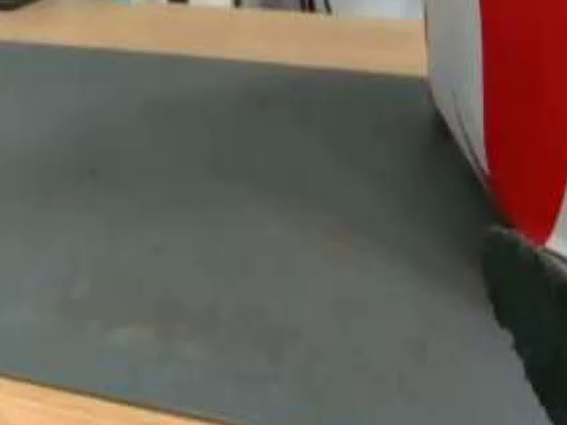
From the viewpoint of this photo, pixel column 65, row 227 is 0.306 metres away.
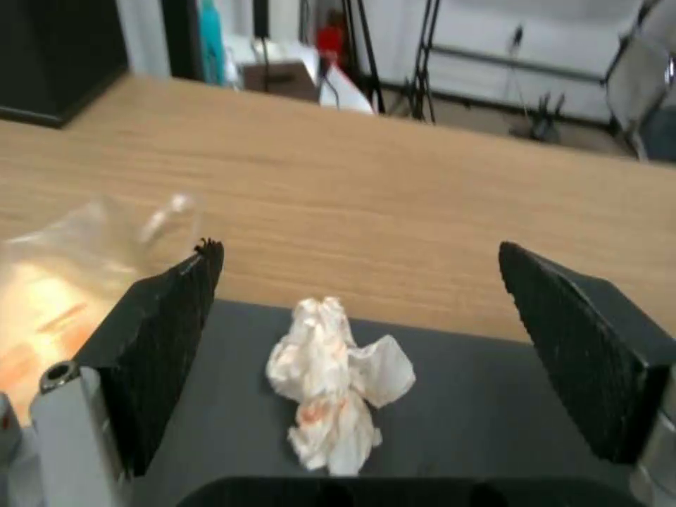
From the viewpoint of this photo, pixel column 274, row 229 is 0.253 metres away.
